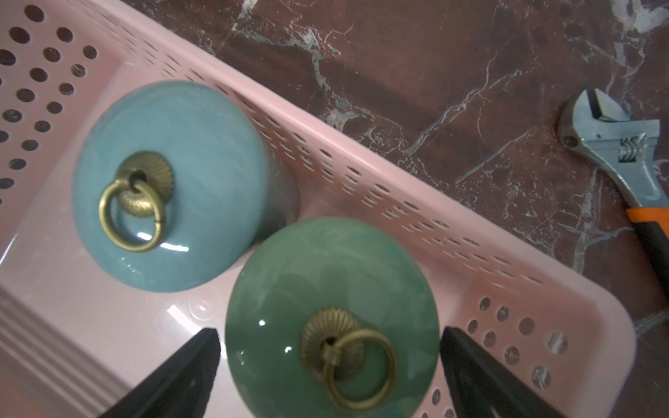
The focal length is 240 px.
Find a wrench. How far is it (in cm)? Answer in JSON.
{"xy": [605, 118], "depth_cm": 16.3}
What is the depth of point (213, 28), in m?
0.192
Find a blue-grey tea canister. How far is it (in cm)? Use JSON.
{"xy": [184, 189], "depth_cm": 8.4}
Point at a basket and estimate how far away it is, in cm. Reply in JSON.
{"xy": [82, 51], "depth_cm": 16.5}
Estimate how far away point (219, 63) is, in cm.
10.0
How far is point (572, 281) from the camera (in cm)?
8.7
